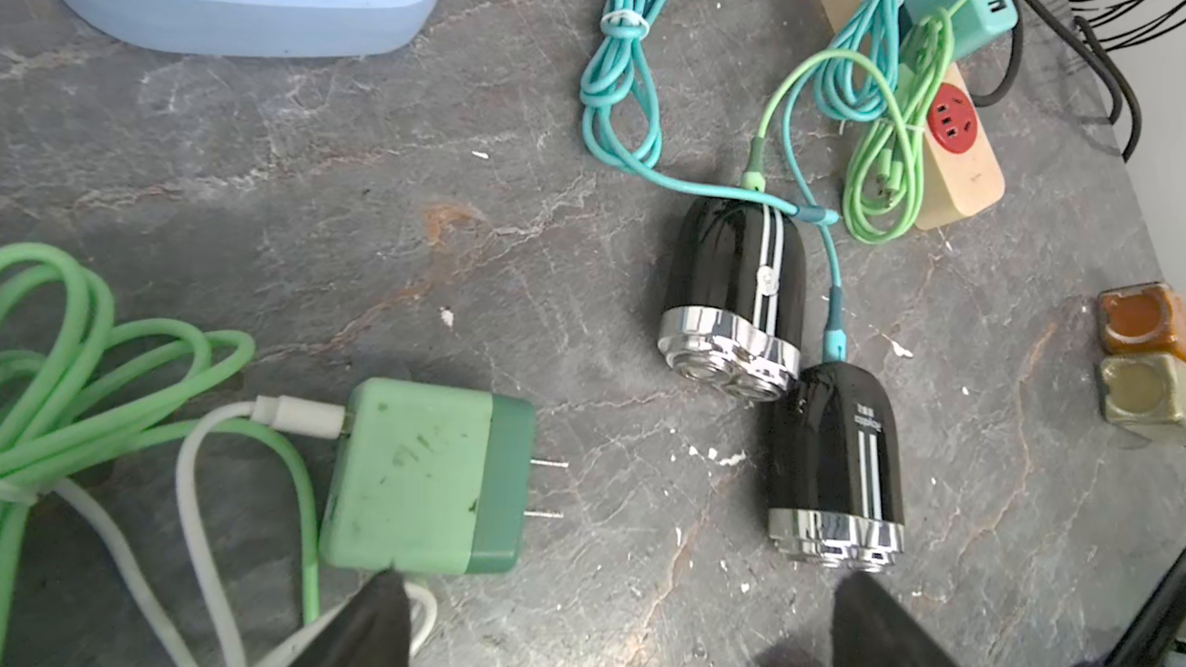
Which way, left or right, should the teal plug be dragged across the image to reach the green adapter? left
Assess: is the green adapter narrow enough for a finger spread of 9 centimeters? yep
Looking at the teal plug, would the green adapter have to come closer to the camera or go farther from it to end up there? farther
